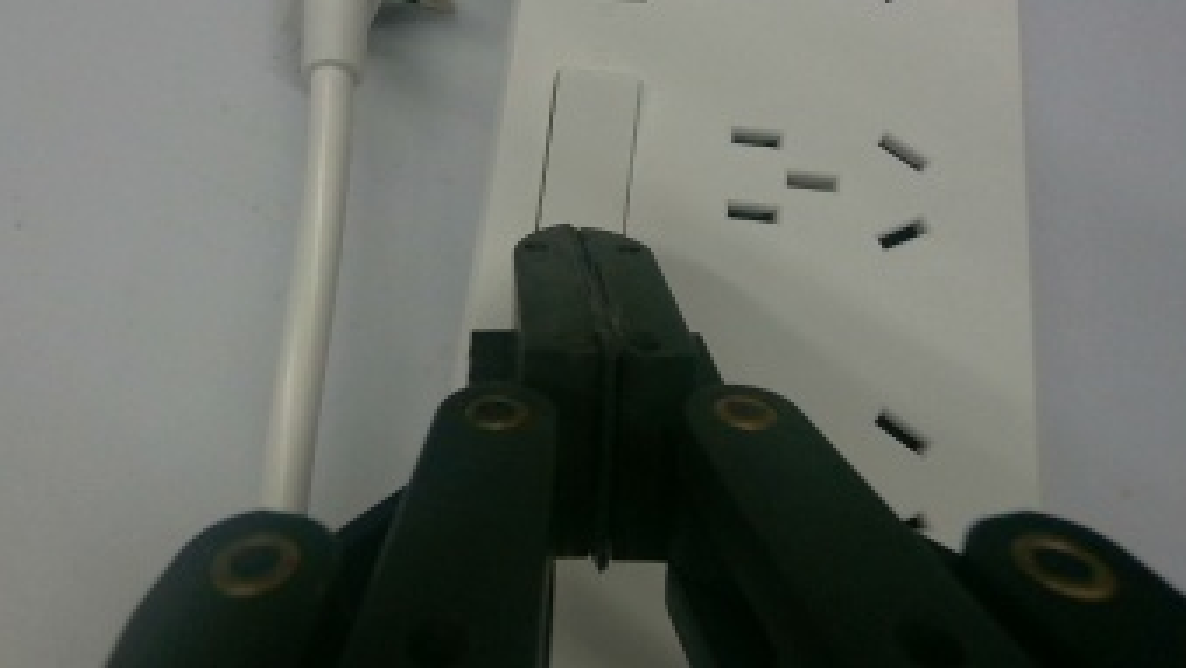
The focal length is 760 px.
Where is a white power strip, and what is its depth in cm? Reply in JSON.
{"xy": [760, 117], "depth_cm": 12.1}
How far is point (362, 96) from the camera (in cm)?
15.2
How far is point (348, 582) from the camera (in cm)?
6.2
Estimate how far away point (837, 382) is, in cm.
10.9
